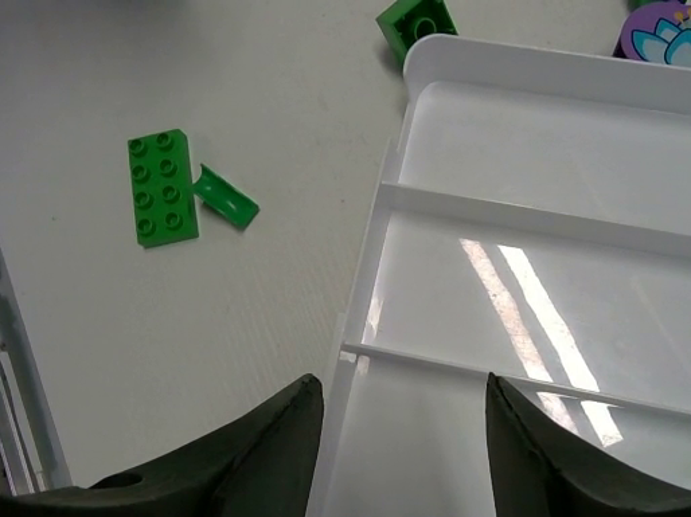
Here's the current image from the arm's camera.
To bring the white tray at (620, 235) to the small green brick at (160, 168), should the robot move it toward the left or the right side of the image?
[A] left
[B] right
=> A
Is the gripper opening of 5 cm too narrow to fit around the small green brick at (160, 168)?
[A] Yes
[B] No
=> B
